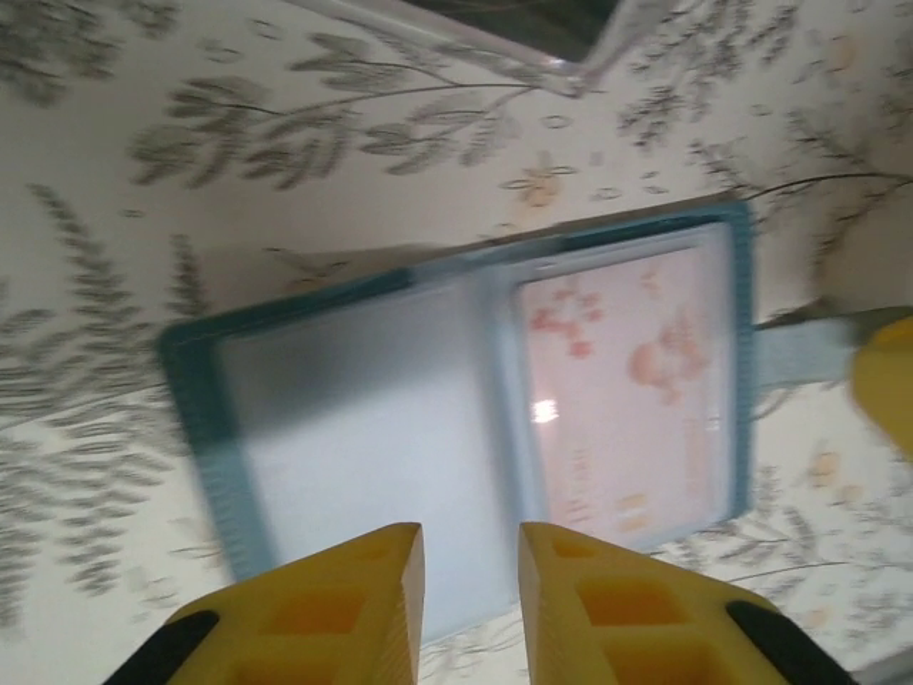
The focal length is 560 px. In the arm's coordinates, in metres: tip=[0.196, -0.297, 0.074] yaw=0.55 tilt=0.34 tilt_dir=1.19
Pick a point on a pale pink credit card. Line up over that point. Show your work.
Pale pink credit card: at (619, 331)
Spot straight below the gripper: (408, 419)
Error right in the image ≈ 0.057 m
Error up in the image ≈ 0.022 m
Image right, in the arm's axes = (cos(yaw), sin(yaw)) = (cos(0.55), sin(0.55)) = (0.853, 0.523)
Image up, in the arm's axes = (-sin(yaw), cos(yaw)) = (-0.523, 0.853)
Move = error right × image right + error up × image up = 0.057 × (0.853, 0.523) + 0.022 × (-0.523, 0.853) = (0.037, 0.049) m
Goal = tip + move = (0.196, -0.297) + (0.037, 0.049) = (0.233, -0.248) m
Length of the move = √(0.037² + 0.049²) = 0.061 m
Lined up before moving (within 0.02 m)? 0.061 ≥ 0.02, so no
